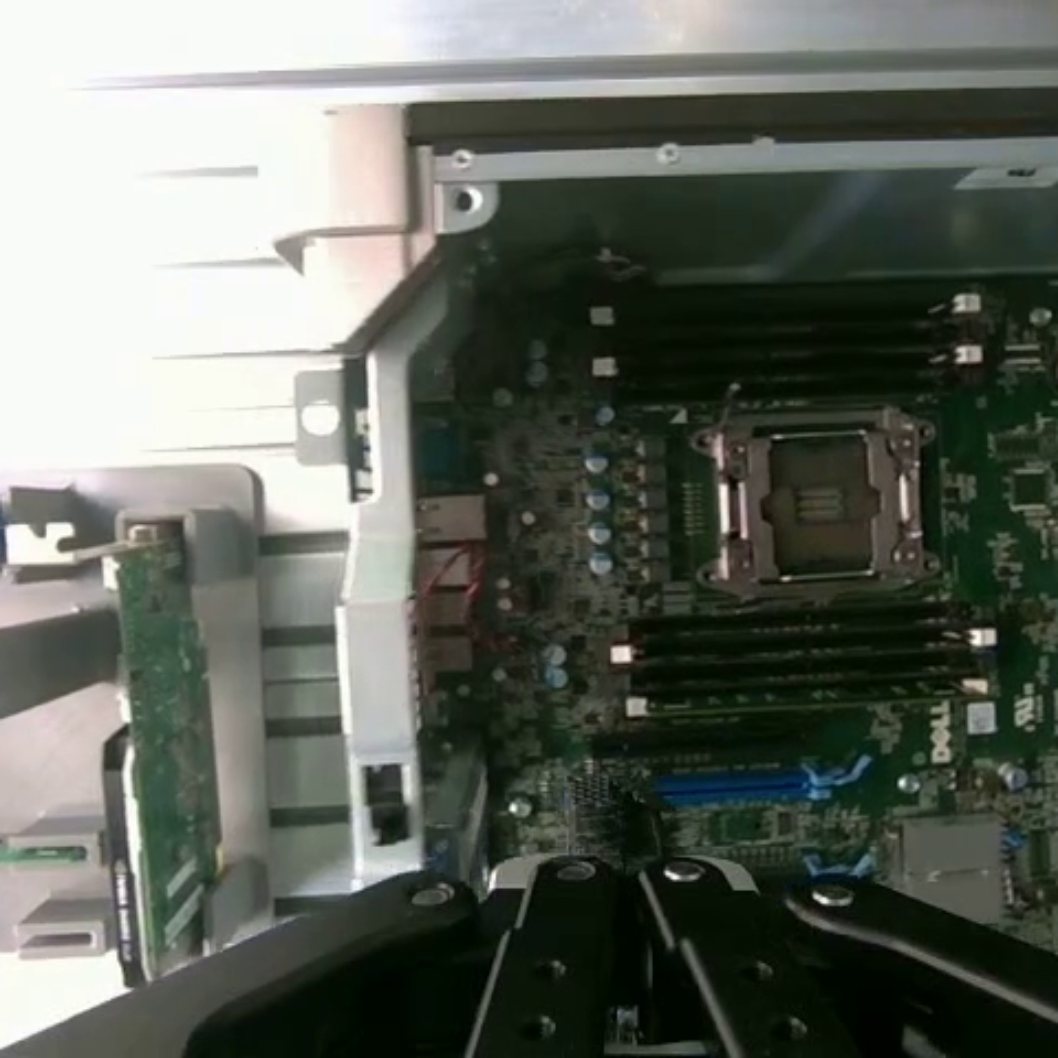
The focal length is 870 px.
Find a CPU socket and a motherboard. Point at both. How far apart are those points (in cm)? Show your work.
CPU socket: at (818, 486), depth ≈ 35.9 cm
Motherboard: at (779, 583), depth ≈ 35.9 cm
Offset in the image plane ≈ 4.3 cm
Depth offset = 35.9 - 35.9 = 0.0 cm
Total distance = √(offset in the image plane² + depth offset²) = √(4.3² + 0.0²) = 4.3 cm
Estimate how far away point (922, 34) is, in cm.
36.9
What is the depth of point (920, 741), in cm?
36.7
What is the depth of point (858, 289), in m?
0.36
